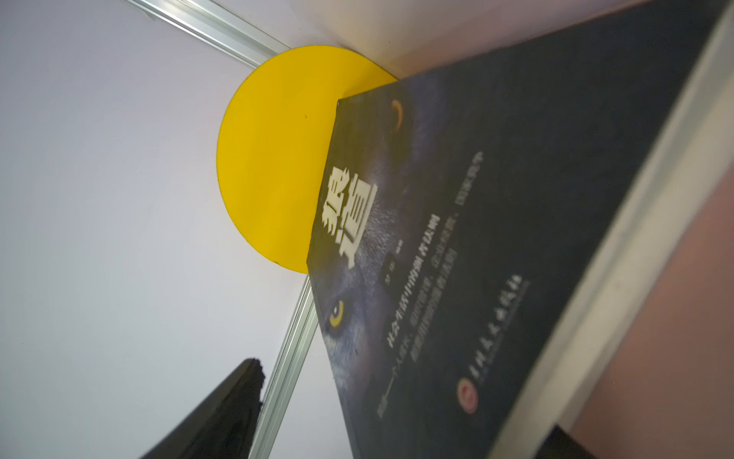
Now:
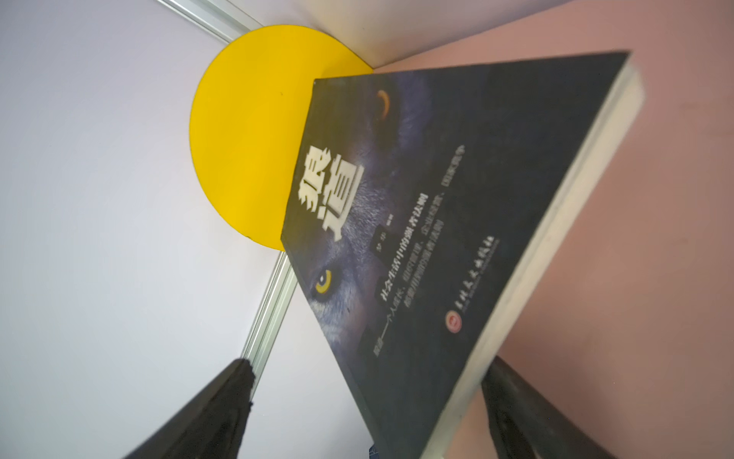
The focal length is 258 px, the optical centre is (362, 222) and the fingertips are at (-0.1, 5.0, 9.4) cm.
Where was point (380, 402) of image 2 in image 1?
out of view
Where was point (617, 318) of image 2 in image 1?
out of view
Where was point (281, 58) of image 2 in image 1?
[306, 81]
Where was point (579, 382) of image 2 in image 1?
out of view
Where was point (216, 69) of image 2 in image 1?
[243, 95]
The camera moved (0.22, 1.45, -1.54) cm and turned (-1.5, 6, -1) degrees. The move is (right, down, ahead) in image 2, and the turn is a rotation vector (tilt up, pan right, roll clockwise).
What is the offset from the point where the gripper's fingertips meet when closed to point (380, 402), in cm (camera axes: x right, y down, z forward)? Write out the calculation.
In image 1: out of view, so can't triangulate
Estimated depth ≈ 9.9 cm
Right of the camera ≈ 0.7 cm
Down from the camera ≈ 6.5 cm
Offset = (right, down, depth) − fingertips = (0.7, 6.5, 9.9) − (-0.1, 5.0, 9.4) = (0.8, 1.5, 0.5) cm
Would closing now pinch that exact spot? maybe
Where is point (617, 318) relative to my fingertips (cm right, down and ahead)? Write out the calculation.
In image 1: out of view, so can't triangulate
Estimated depth ≈ 8.8 cm
Right of the camera ≈ 8.7 cm
Down from the camera ≈ 3.1 cm
Offset = (right, down, depth) − fingertips = (8.7, 3.1, 8.8) − (-0.1, 5.0, 9.4) = (8.8, -1.9, -0.6) cm
Would closing now pinch that exact spot? no
